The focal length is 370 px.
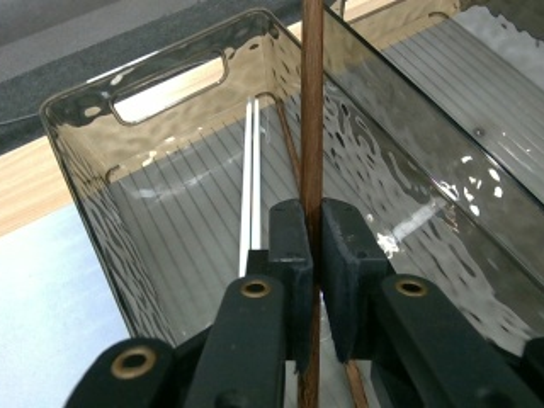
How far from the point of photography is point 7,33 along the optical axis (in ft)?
4.78

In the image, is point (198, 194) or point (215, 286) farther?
point (198, 194)

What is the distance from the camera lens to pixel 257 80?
292 millimetres

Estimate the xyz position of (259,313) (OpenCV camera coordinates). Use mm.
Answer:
(-2, 19, 63)

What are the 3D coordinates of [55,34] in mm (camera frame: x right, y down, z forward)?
(-840, -656, 1440)

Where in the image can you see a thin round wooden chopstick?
(311, 102)

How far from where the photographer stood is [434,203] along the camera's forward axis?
185mm

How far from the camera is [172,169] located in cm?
27.9

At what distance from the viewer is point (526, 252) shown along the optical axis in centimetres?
18.4

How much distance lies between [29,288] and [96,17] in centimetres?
156.3

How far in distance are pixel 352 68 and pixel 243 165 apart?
0.335ft

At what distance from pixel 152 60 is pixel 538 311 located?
24.8 cm

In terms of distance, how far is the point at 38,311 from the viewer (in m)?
0.24

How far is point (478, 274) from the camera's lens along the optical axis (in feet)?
0.59

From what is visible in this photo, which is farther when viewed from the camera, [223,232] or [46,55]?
[46,55]

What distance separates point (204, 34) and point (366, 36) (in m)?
0.15

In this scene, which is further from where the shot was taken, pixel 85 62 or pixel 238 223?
pixel 85 62

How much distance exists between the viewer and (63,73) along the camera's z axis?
132.8cm
